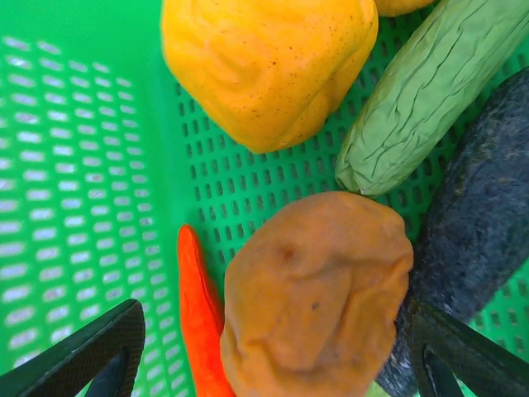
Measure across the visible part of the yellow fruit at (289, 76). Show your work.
True size ≈ 6.8 cm
Edges: (174, 76), (356, 76)
Size in the image = 356 − 174 = 182 px
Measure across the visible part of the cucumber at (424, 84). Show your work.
True size ≈ 3.2 cm
Edges: (393, 58), (460, 113)
Size in the image = √((460 − 393)² + (113 − 58)²) = 87 px
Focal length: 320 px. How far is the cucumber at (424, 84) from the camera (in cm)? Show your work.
Depth = focal length × true size ÷ size in the image = 320 × 3.2 ÷ 87 = 11.8 cm
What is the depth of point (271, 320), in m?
0.100
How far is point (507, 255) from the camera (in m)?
0.108
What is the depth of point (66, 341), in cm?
6.8
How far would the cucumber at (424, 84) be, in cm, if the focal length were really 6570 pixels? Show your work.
Depth = focal length × true size ÷ size in the image = 6570 × 3.2 ÷ 87 = 241.7 cm
